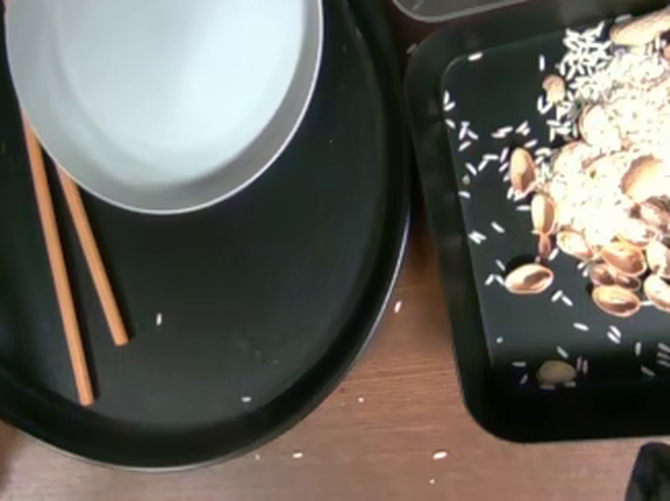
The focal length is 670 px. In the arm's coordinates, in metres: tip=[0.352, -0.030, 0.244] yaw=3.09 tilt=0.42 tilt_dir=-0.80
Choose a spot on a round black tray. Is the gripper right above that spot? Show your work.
Round black tray: pixel (262, 273)
Spot straight below the gripper: (467, 232)
Offset right in the picture ≈ -0.109 m
Offset up in the picture ≈ -0.028 m
Picture right, in the arm's axes = (cos(yaw), sin(yaw)) = (cos(3.09), sin(3.09)) = (-0.999, 0.052)
Picture up, in the arm's axes = (-sin(yaw), cos(yaw)) = (-0.052, -0.999)
Move = offset right · picture right + offset up · picture up = -0.109 · (-0.999, 0.052) + (-0.028) · (-0.052, -0.999) = (0.110, 0.022) m
Target = tip + move = (0.352, -0.030) + (0.110, 0.022) = (0.462, -0.008) m
Distance to move = √(0.110² + 0.022²) = 0.112 m
Lined up (within 0.02 m)? 0.112 ≥ 0.02, so no
